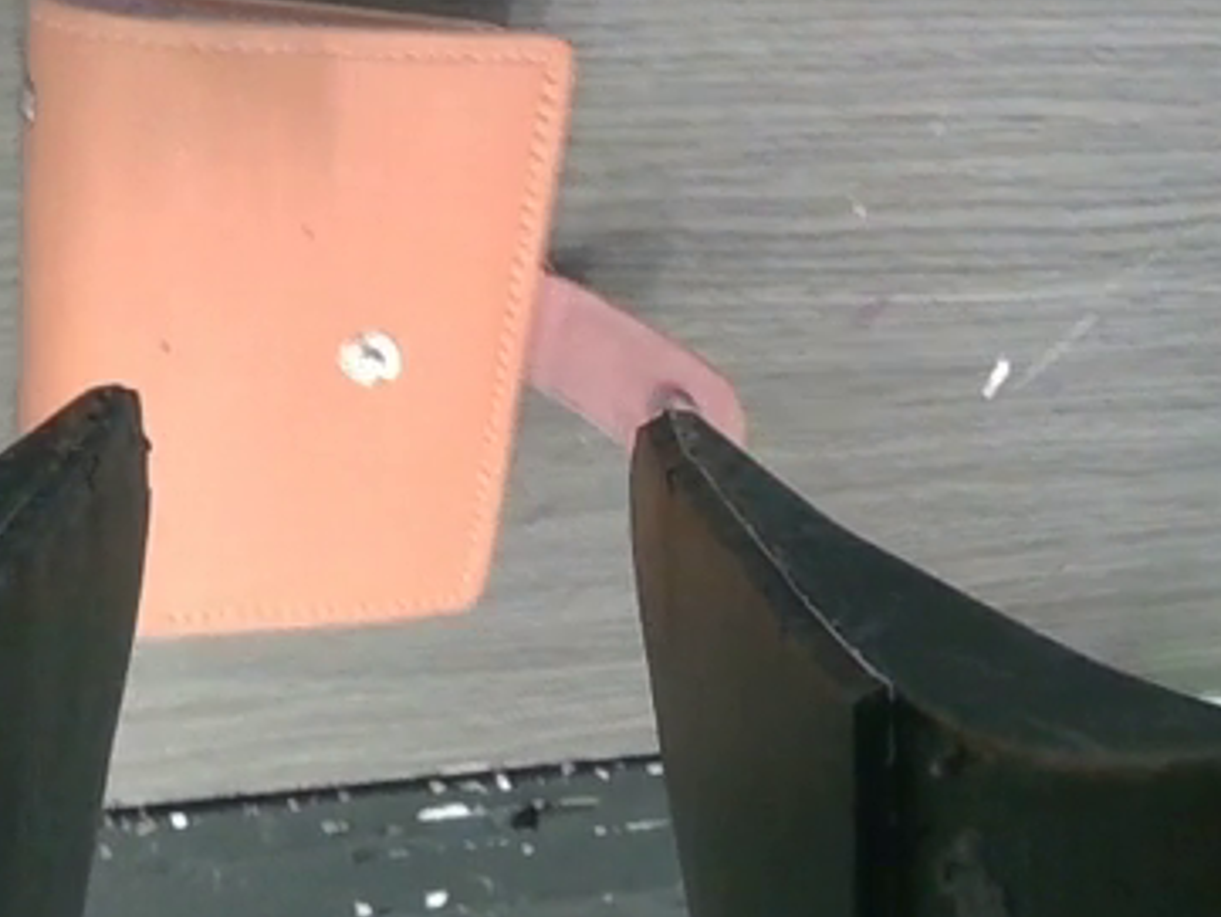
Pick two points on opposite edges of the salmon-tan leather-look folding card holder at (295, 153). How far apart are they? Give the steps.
Physical size ≈ 9.5 cm
Opposite edges: (25, 307), (613, 307)
Size in the image = 613 - 25 = 588 px
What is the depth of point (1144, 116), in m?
0.26
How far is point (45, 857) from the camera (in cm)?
10.9
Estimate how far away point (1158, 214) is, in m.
0.27
